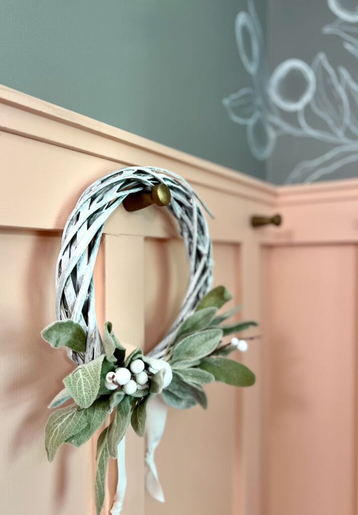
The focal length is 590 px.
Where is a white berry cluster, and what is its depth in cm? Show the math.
Location: (128, 378)
Edge pixels: (104, 384), (146, 372)
Span in the image = sqrt((146 - 104)^2 + (384 - 372)^2) = 44 px
True span ≈ 4.6 cm
Depth = focal length * true span / span in the image = 590 * 4.6 / 44 = 61.7 cm
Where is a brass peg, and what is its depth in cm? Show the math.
Location: (148, 198)
Edge pixels: (123, 205), (169, 192)
Span in the image = sqrt((169 - 123)^2 + (205 - 192)^2) = 48 px
True span ≈ 5.7 cm
Depth = focal length * true span / span in the image = 590 * 5.7 / 48 = 70.1 cm
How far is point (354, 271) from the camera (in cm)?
107.0
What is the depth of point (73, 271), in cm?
63.6
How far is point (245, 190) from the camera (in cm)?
100.4
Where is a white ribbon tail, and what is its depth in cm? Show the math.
Location: (152, 443)
Edge pixels: (152, 497), (156, 395)
Span in the image = sqrt((156 - 152)^2 + (497 - 395)^2) = 102 px
True span ≈ 13.2 cm
Depth = focal length * true span / span in the image = 590 * 13.2 / 102 = 76.4 cm
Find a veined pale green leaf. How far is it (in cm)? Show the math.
Location: (118, 426)
Edge pixels: (110, 456), (127, 395)
Span in the image = sqrt((127 - 110)^2 + (456 - 395)^2) = 63 px
True span ≈ 6.9 cm
Depth = focal length * true span / span in the image = 590 * 6.9 / 63 = 64.6 cm
